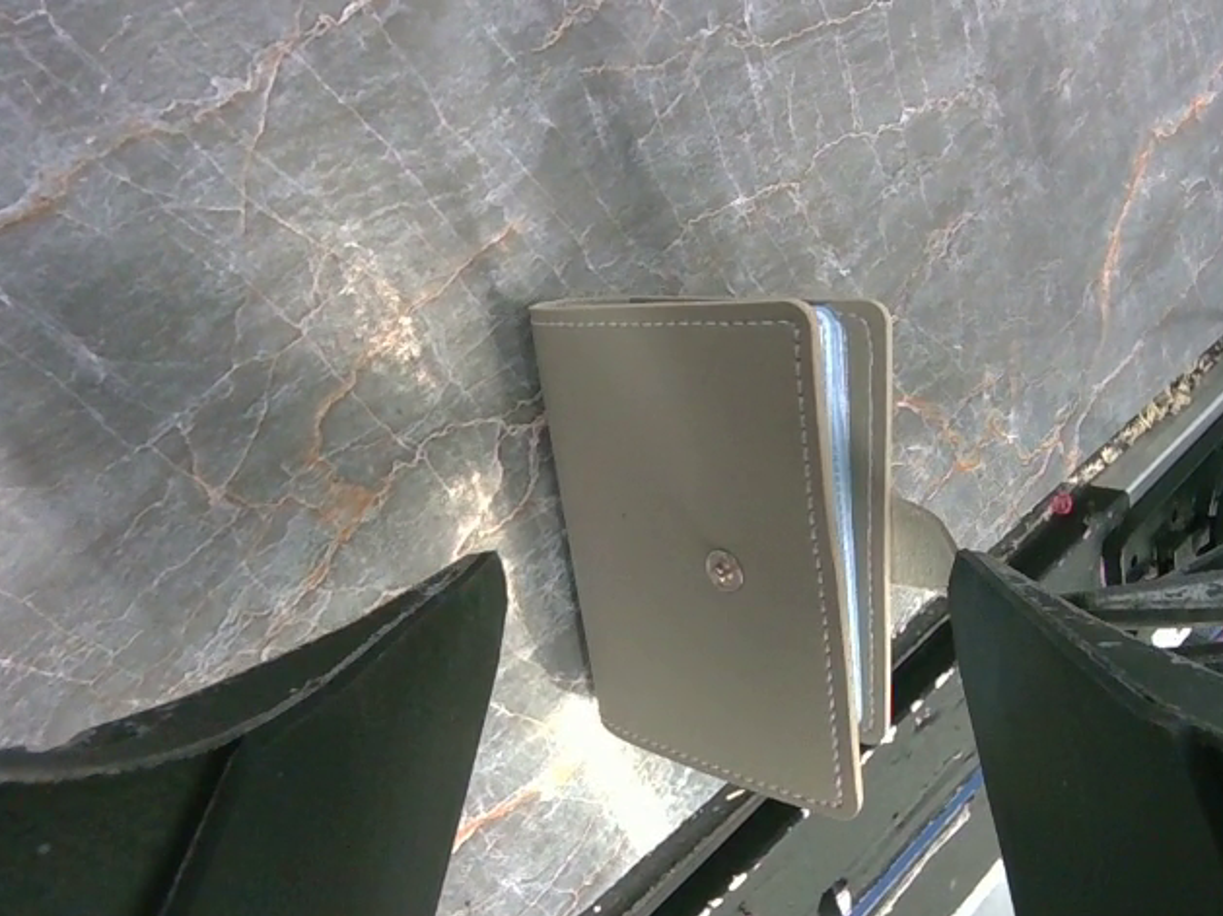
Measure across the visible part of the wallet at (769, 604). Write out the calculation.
Physical span ~ 10.5 cm
Edge pixels: (718, 299), (803, 806)
Apparent span = sqrt((803 - 718)**2 + (806 - 299)**2) = 514 px
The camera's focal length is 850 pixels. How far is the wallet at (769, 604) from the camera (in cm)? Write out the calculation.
Distance = focal length * physical span / apparent span = 850 * 10.5 / 514 = 17.4 cm
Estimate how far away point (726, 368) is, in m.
0.155
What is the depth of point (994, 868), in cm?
36.8
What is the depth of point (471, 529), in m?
0.188
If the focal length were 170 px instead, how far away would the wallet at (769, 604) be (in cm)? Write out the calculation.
Distance = focal length * physical span / apparent span = 170 * 10.5 / 514 = 3.5 cm
